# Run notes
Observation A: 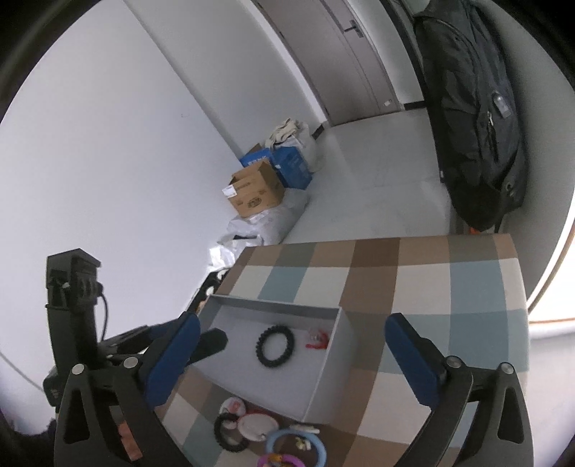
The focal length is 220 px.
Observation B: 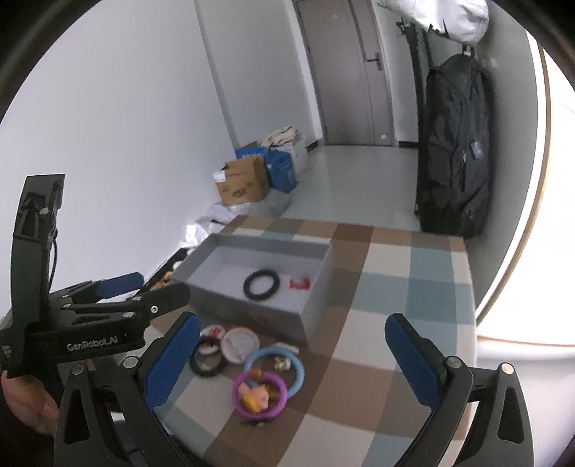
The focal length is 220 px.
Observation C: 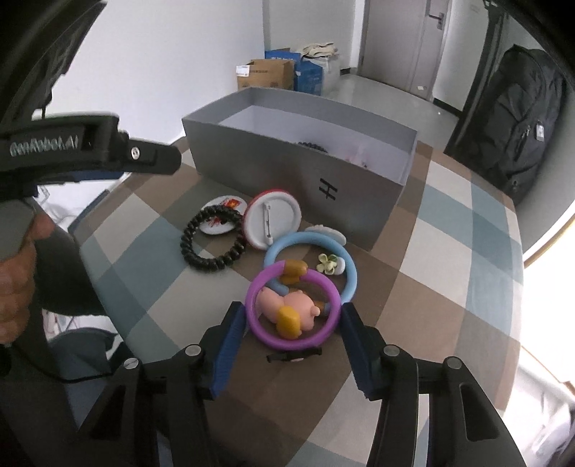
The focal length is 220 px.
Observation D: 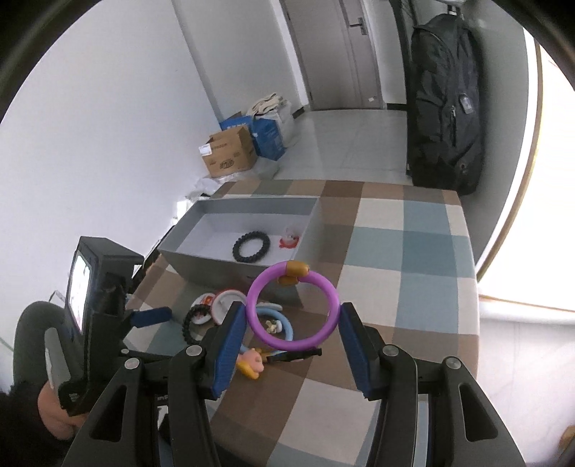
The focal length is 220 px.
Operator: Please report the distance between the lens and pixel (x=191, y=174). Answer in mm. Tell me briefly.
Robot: Depth: 1129 mm.
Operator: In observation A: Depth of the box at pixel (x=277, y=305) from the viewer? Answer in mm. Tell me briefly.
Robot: 213 mm.
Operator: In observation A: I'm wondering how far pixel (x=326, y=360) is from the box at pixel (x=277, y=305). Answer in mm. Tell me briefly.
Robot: roughly 82 mm
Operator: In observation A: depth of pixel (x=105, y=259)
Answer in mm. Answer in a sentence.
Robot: The depth is 724 mm.
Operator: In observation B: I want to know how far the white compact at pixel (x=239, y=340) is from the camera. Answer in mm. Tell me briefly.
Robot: 208 mm.
